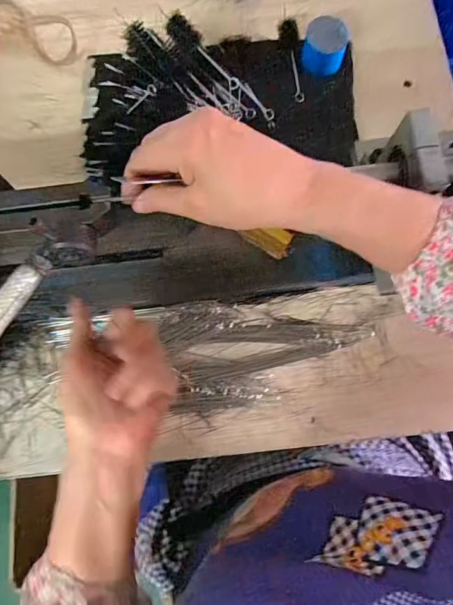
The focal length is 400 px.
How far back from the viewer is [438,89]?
475 mm

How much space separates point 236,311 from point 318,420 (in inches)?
5.58

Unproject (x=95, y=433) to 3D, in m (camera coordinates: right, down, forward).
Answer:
(-0.095, 0.095, 0.288)

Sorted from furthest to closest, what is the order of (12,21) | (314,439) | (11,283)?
1. (12,21)
2. (314,439)
3. (11,283)

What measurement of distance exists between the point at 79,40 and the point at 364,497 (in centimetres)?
58.4

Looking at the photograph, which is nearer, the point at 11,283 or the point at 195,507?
the point at 11,283

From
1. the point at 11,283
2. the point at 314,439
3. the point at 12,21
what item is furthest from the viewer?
the point at 12,21

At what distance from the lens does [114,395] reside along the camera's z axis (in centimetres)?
28.2

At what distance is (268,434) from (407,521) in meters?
0.185

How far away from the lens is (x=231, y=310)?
0.431m

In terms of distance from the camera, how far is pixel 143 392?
293mm

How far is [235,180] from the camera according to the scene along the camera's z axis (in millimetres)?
236

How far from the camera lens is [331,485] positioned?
11.31 inches

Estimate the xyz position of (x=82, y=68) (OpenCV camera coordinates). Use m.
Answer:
(-0.178, -0.289, 0.492)

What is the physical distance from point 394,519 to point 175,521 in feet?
0.903

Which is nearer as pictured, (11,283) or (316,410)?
(11,283)

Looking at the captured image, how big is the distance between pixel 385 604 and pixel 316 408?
225 millimetres

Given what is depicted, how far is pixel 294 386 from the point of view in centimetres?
41.7

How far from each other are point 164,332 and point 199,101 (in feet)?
0.863

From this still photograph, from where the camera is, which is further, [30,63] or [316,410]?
[30,63]

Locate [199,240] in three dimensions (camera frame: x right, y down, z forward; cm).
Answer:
(-2.7, -6.2, 39.9)

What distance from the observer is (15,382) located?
0.425m

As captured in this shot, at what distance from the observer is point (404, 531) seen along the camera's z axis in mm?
227
